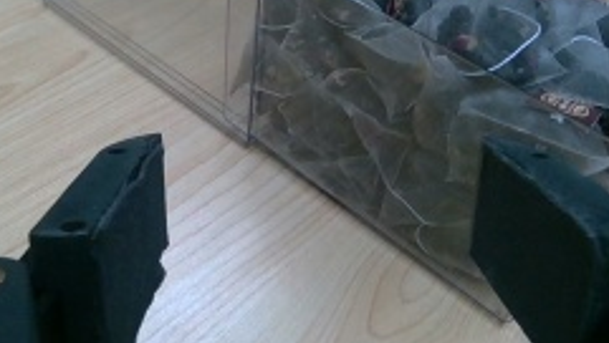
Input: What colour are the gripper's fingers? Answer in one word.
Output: Black
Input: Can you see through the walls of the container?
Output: Yes, the container's walls are transparent.
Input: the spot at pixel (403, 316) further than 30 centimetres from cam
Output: No.
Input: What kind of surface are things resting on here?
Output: They are resting on a light surface with a wood-grain pattern.
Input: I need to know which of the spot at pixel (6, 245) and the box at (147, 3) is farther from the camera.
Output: The box at (147, 3).
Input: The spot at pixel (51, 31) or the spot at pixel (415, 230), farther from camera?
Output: The spot at pixel (51, 31).
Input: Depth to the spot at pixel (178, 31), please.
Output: 25.9 centimetres.
